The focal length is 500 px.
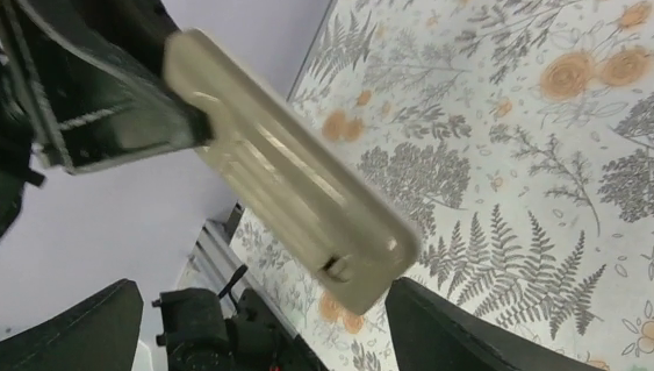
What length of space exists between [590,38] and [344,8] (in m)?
0.35

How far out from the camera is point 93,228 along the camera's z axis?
29.10 inches

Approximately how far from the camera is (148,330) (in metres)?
0.53

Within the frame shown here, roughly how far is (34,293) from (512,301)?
68.6 centimetres

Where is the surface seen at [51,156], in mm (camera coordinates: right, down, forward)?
(-135, -15, 234)

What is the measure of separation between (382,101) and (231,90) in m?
0.40

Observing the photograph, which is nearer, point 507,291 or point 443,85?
point 507,291

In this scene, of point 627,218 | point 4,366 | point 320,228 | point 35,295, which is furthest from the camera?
point 35,295

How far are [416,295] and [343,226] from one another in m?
0.05

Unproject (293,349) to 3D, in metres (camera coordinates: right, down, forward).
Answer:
(-0.039, 0.186, 0.557)

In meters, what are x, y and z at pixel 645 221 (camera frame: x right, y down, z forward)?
(0.202, 0.024, 0.344)

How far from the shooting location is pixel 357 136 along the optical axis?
59.3cm

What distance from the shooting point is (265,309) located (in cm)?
62.2

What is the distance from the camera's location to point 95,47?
0.690 ft

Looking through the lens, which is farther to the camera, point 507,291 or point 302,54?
point 302,54

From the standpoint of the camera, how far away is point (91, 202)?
72.5 cm

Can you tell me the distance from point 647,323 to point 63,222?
0.71 metres

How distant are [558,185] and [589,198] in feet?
0.08

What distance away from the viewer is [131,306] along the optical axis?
5.19 inches

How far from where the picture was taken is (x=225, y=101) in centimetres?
19.3

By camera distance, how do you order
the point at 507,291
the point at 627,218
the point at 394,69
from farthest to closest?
the point at 394,69 → the point at 507,291 → the point at 627,218

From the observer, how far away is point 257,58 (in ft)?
2.60

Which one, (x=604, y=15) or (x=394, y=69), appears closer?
(x=604, y=15)
